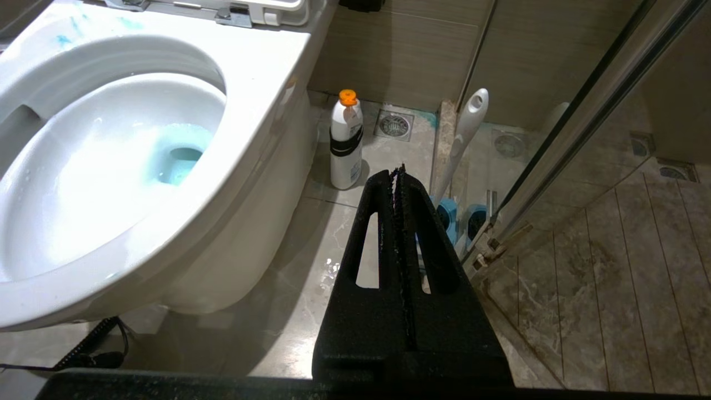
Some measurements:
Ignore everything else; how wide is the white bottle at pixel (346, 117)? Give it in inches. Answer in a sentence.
The width across the white bottle at pixel (346, 117) works out to 3 in.

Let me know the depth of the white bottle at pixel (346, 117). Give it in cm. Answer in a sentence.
In this image, the depth of the white bottle at pixel (346, 117) is roughly 68 cm.

